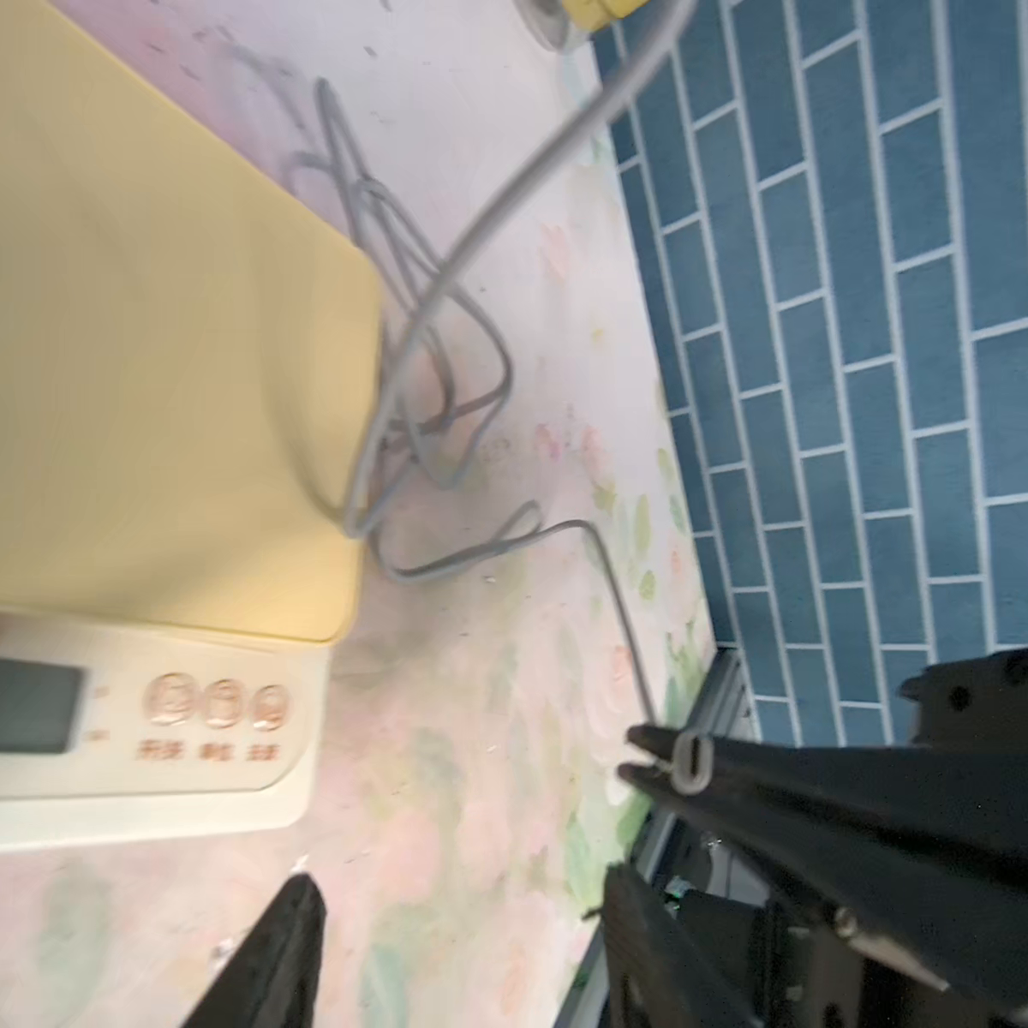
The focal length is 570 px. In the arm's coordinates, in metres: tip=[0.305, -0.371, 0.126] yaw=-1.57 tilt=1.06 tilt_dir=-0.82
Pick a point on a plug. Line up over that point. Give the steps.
Plug: pixel (694, 763)
Where the gripper would land: (180, 796)
Offset right in the image ≈ 0.050 m
Offset up in the image ≈ 0.012 m
Image right, in the arm's axes = (cos(yaw), sin(yaw)) = (cos(-1.57), sin(-1.57)) = (0.001, -1.000)
Image up, in the arm's axes = (-sin(yaw), cos(yaw)) = (1.000, 0.001)
Move = offset right * image right + offset up * image up = 0.050 * (0.001, -1.000) + 0.012 * (1.000, 0.001) = (0.012, -0.050) m
Target = tip + move = (0.305, -0.371) + (0.012, -0.050) = (0.317, -0.421) m
Length of the move = sqrt(0.012^2 + (-0.050)^2) = 0.051 m
Lined up before moving (within 0.02 m)? 0.051 >= 0.02, so no
